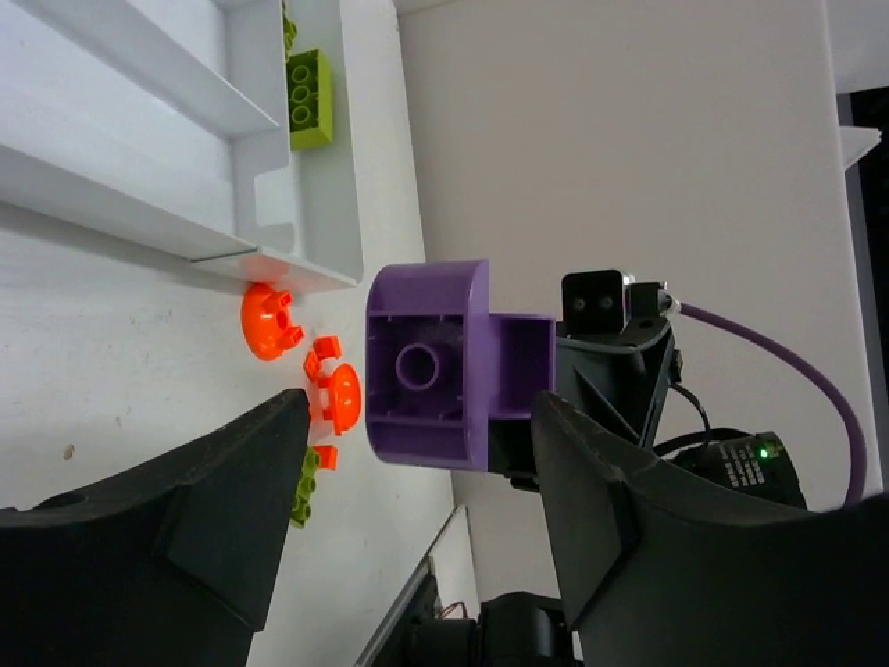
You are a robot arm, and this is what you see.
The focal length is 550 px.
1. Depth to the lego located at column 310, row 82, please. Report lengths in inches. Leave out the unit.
14.9
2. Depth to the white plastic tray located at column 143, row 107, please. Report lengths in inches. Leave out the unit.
9.8
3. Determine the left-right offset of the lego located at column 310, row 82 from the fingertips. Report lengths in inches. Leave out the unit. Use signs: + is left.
3.5
